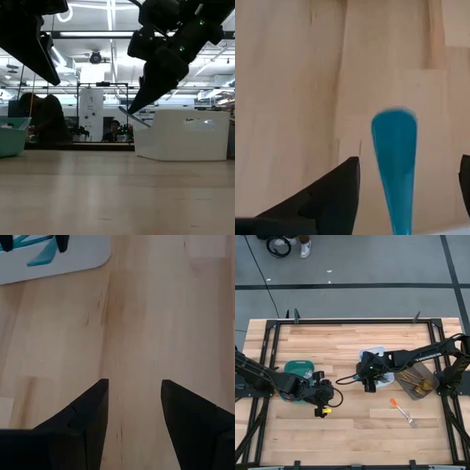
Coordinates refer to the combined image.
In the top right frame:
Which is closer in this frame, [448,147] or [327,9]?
[448,147]

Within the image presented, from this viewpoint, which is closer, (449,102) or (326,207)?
(326,207)

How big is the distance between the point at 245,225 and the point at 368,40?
8.26 inches

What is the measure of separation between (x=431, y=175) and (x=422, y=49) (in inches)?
4.38

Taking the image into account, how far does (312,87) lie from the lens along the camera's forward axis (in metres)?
0.213

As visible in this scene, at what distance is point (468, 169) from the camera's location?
9.0 centimetres

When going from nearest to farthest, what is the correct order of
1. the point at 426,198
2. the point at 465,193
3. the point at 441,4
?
1. the point at 465,193
2. the point at 426,198
3. the point at 441,4

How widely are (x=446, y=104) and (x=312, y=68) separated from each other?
11.7 cm

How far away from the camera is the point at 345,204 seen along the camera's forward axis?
81 millimetres

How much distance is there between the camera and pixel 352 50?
22.4cm

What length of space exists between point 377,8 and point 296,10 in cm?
7.4

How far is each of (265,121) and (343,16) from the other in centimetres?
11.7

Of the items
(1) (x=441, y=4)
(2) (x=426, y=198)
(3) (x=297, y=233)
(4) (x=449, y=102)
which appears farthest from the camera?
(1) (x=441, y=4)

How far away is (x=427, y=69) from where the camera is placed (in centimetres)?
21.4

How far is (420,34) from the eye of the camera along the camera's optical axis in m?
0.226

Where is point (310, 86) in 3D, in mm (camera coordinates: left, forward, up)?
(33, 214, 25)

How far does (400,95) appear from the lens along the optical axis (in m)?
0.206

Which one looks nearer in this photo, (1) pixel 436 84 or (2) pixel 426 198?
(2) pixel 426 198

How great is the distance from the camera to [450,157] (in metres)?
0.186

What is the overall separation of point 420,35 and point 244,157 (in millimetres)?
178

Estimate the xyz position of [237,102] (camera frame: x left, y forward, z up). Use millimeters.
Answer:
(89, 212, 11)

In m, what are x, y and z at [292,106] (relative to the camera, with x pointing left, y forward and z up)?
(0.047, 0.208, 0.008)

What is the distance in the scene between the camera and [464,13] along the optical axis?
0.763 ft
